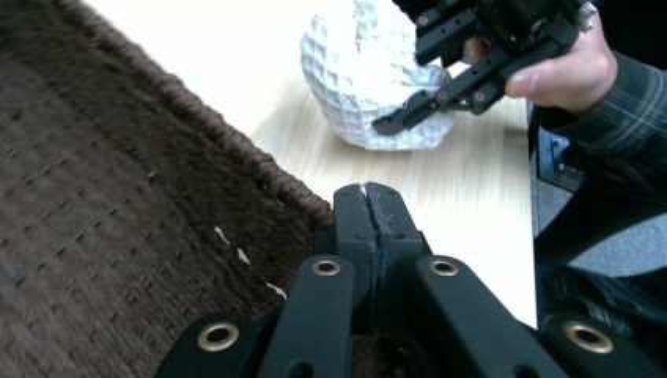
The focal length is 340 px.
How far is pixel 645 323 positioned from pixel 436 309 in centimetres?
35.3

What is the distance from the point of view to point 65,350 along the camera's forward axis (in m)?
0.174

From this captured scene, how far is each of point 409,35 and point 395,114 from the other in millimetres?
53

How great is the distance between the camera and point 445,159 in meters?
0.310

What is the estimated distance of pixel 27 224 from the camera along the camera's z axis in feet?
0.654

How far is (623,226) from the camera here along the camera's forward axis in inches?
16.34

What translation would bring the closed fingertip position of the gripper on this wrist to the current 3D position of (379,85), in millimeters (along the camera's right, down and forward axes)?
(20, -74, 108)

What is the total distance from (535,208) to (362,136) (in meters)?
1.181

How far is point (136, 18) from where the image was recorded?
31.9 centimetres

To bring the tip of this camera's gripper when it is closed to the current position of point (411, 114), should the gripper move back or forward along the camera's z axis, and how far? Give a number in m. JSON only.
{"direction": "forward", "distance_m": 0.113}

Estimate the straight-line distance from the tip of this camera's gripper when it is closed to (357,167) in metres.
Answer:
0.173

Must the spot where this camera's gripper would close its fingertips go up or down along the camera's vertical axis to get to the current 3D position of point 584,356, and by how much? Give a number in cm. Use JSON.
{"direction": "down", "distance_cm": 1.7}

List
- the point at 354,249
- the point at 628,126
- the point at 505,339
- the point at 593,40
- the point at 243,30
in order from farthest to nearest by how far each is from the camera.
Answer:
the point at 243,30 > the point at 628,126 > the point at 593,40 > the point at 354,249 > the point at 505,339

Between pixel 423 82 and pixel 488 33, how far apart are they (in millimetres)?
49

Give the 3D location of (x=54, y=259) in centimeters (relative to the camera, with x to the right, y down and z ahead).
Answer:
(-16.0, 4.0, 19.4)

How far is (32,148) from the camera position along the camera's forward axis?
0.223m

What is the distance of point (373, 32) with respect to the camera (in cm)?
22.1

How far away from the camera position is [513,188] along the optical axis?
31.1 centimetres

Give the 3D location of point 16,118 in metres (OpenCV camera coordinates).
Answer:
(-0.215, -0.048, 0.230)

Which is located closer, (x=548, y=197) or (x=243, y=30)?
(x=243, y=30)

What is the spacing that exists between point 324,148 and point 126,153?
14.5cm

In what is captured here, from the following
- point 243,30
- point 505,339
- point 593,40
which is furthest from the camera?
point 243,30

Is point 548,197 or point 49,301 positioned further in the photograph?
point 548,197

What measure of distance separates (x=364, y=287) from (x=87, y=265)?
0.621 ft

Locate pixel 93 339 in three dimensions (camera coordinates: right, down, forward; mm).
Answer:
(-127, 79, 179)

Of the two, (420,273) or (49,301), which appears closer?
(420,273)

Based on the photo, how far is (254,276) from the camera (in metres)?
0.209
